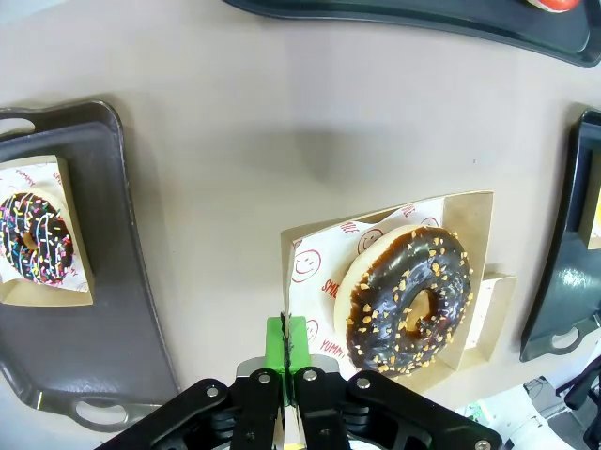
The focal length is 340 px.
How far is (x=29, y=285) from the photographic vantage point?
0.28m

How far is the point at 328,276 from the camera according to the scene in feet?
0.51

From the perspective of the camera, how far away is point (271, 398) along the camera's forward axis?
88 mm

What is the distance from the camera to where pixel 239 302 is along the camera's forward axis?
0.34 m

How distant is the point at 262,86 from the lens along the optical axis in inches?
10.46

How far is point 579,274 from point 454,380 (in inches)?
10.53

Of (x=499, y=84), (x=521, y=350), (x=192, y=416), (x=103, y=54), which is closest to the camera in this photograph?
(x=192, y=416)

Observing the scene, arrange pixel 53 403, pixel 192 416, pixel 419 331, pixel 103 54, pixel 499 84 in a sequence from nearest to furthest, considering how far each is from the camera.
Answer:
pixel 192 416
pixel 419 331
pixel 103 54
pixel 499 84
pixel 53 403

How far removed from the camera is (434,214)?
0.587 feet

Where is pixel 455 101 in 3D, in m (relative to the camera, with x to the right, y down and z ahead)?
(0.152, -0.124, 0.291)

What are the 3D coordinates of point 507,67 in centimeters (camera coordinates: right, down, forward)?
(22.0, -17.1, 28.3)

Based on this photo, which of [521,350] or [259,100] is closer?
[259,100]

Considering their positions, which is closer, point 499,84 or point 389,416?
point 389,416

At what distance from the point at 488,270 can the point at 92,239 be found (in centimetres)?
44.5

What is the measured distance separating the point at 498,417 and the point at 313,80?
0.81 meters

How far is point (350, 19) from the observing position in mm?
250

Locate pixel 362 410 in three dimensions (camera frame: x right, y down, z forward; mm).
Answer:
(18, 52, 87)

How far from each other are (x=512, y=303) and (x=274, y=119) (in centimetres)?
39.5

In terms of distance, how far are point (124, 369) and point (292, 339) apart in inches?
13.23

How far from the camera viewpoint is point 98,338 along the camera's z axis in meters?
0.33

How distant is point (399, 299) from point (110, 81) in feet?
0.92

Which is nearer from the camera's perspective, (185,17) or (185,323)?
(185,17)

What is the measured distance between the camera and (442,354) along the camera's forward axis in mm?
213
